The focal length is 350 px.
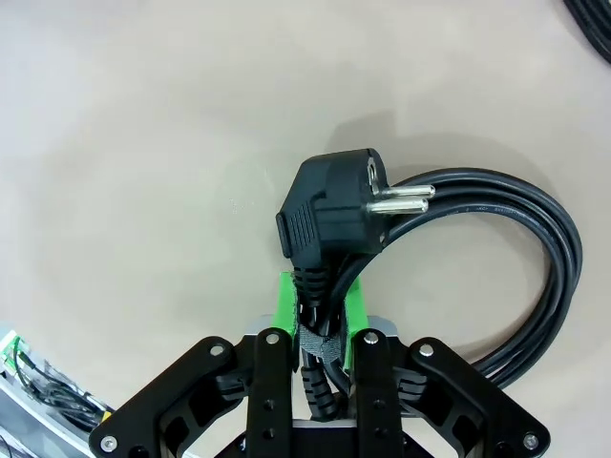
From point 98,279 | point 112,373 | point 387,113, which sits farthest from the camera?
point 112,373

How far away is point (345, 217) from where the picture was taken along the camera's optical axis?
0.109m

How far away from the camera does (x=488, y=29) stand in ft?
0.382

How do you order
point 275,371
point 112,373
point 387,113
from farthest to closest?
point 112,373 > point 387,113 > point 275,371

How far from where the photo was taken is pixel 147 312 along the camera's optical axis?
0.193 metres

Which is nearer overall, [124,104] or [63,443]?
[124,104]

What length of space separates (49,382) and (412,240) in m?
0.629

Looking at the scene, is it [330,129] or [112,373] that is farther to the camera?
[112,373]

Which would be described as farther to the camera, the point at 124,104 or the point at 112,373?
the point at 112,373

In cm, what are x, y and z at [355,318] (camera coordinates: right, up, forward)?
(1.7, -2.9, 12.0)

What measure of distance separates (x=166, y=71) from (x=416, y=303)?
0.169m

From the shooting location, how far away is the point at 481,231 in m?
0.153

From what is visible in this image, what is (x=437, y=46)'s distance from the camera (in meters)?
0.123

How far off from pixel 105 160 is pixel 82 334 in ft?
0.456

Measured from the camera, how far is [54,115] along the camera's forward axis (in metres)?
0.149

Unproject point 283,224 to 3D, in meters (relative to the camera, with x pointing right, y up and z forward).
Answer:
(-0.009, 0.005, 0.123)

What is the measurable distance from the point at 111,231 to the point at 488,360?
231 millimetres

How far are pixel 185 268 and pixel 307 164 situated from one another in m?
0.099

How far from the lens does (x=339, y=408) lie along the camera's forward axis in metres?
0.145

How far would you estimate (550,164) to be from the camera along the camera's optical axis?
13.6 centimetres

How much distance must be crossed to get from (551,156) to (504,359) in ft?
0.388

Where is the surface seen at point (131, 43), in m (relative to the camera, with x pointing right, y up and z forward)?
(-0.085, 0.094, 0.132)

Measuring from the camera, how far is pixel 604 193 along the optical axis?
136 mm
